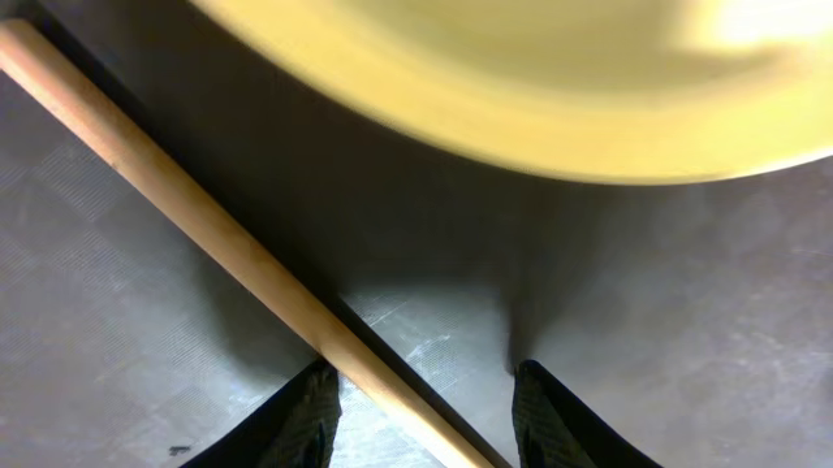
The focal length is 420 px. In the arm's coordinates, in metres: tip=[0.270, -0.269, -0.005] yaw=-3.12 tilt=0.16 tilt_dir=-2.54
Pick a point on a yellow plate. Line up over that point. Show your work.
Yellow plate: pixel (622, 91)
Going straight down, the gripper lands at: (414, 372)
Offset right in the picture ≈ 0.039 m
Offset up in the picture ≈ 0.063 m
Picture right, in the arm's axes = (cos(yaw), sin(yaw)) = (cos(-3.12), sin(-3.12)) = (-1.000, -0.022)
Picture up, in the arm's axes = (-sin(yaw), cos(yaw)) = (0.022, -1.000)
Move = offset right * picture right + offset up * picture up = 0.039 * (-1.000, -0.022) + 0.063 * (0.022, -1.000) = (-0.038, -0.064) m
Target = tip + move = (0.270, -0.269) + (-0.038, -0.064) = (0.232, -0.333) m
Distance to move = sqrt((-0.038)^2 + (-0.064)^2) = 0.074 m
Already lined up (within 0.02 m)? 0.074 >= 0.02, so no
